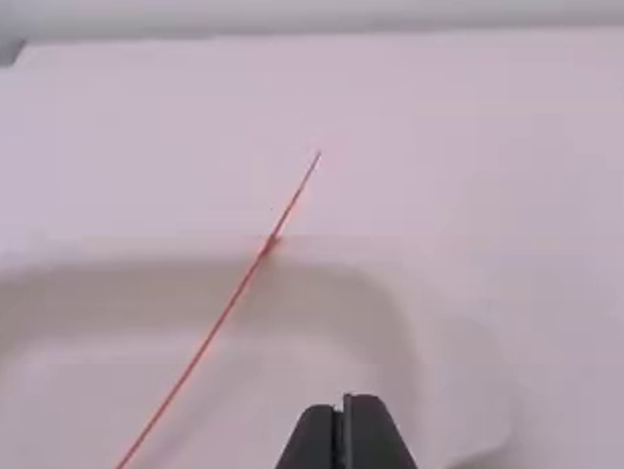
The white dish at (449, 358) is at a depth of 277 mm.
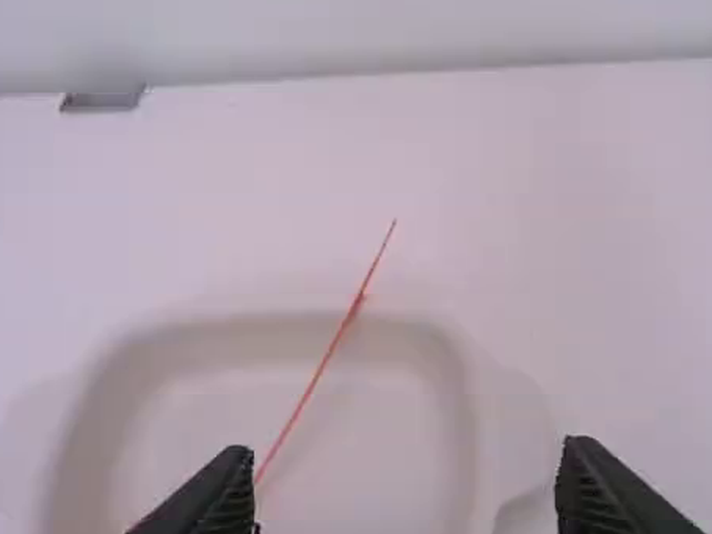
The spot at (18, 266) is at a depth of 407 mm.
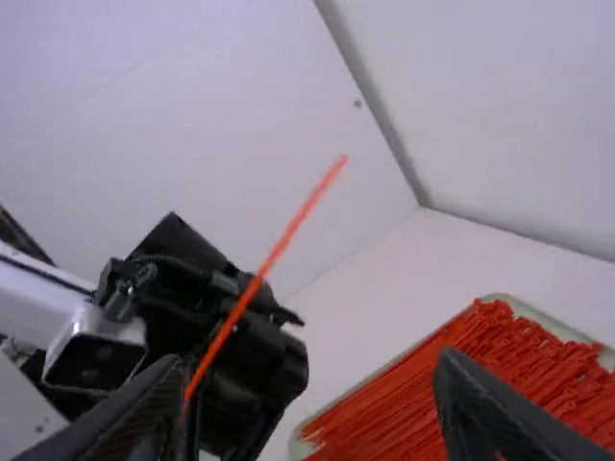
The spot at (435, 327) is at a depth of 568 mm.
